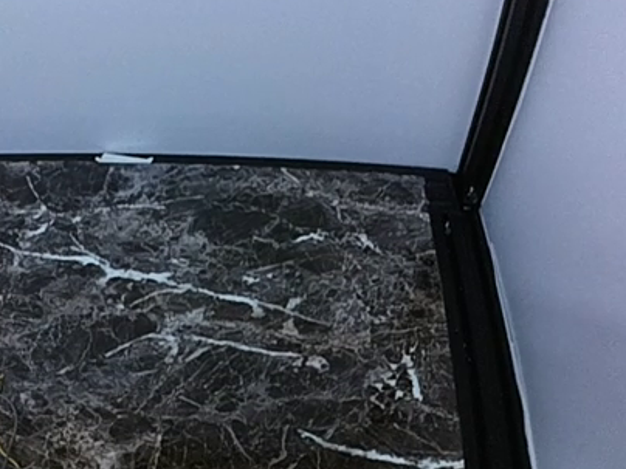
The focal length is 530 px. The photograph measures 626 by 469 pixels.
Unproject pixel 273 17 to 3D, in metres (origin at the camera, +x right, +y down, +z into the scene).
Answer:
(-0.033, -0.194, 0.448)

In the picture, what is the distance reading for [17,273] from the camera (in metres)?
0.416

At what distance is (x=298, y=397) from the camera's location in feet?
1.187

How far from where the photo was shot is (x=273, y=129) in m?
0.539

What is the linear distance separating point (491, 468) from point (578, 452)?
0.064 metres

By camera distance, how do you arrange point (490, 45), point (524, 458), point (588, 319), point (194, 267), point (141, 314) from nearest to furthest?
point (588, 319) < point (524, 458) < point (141, 314) < point (194, 267) < point (490, 45)

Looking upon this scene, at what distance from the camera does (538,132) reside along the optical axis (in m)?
0.432

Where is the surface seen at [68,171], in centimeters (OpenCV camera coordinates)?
(-25.2, -6.8, 51.0)

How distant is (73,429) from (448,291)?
0.322 m

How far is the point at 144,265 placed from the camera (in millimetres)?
433

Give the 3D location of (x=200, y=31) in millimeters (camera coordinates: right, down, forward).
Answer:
(-101, -187, 457)

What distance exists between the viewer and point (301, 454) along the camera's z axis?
0.333 m

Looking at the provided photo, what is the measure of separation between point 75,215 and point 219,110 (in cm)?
17.7

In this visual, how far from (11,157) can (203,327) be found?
32.4 centimetres

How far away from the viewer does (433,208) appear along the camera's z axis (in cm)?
52.8

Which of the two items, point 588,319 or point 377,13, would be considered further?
point 377,13

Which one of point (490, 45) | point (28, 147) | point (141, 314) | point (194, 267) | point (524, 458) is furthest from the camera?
point (28, 147)

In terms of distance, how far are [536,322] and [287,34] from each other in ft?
1.084

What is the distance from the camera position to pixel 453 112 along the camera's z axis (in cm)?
52.0

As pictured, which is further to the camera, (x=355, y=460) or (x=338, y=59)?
(x=338, y=59)

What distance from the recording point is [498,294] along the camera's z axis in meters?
0.484

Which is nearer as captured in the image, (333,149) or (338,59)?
(338,59)

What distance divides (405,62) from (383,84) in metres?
0.031
